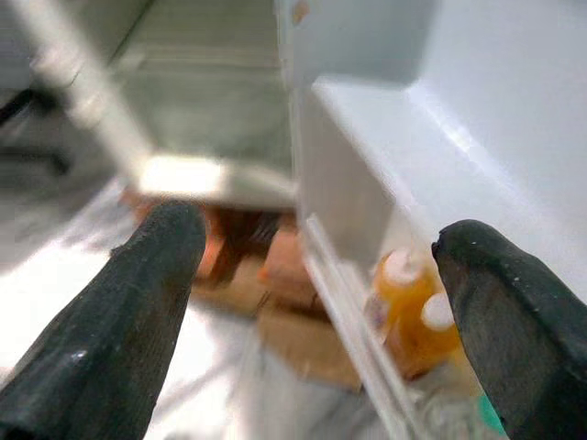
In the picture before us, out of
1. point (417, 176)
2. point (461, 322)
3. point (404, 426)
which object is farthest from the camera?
point (404, 426)

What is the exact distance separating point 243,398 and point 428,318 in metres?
0.562

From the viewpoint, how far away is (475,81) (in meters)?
0.216

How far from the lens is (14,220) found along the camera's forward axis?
1.040 metres

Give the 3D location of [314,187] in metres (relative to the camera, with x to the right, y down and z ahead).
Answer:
(0.024, -0.034, 0.452)

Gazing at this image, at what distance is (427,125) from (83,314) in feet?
0.847

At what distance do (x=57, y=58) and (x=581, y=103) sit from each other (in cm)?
61.1

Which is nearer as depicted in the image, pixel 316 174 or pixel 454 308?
pixel 454 308

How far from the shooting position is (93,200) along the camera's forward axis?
1.054 meters

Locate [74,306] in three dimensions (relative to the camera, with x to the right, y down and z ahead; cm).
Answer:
(-3.7, 1.5, 6.0)

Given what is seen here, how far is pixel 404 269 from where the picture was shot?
14.33 inches

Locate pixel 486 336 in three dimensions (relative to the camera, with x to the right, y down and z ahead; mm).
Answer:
(41, 26, 78)

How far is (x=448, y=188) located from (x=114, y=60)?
0.596 m

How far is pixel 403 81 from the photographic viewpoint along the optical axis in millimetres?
284

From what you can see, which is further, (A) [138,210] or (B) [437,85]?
(A) [138,210]

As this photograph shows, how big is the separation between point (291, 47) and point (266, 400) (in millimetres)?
687

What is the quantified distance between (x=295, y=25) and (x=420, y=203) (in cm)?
17.5

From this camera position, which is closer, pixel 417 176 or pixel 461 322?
pixel 461 322

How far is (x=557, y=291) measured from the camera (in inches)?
2.57

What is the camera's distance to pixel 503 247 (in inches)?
3.11

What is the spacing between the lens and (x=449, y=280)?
95mm

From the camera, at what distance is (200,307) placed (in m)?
0.868

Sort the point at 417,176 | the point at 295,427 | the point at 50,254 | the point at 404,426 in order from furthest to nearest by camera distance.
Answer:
the point at 50,254 → the point at 295,427 → the point at 404,426 → the point at 417,176
